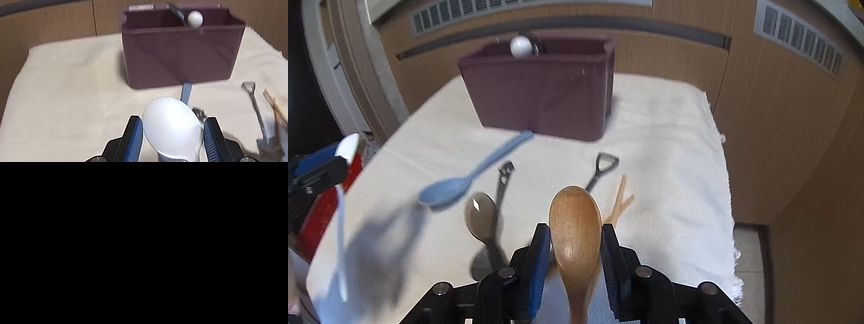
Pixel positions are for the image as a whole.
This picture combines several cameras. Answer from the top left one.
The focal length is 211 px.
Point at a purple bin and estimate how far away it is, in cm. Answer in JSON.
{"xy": [182, 54], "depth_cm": 30.0}
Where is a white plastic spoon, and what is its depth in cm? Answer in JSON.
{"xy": [171, 136], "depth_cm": 12.0}
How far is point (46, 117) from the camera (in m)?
0.263
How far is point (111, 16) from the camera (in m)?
0.452
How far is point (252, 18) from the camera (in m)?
0.557
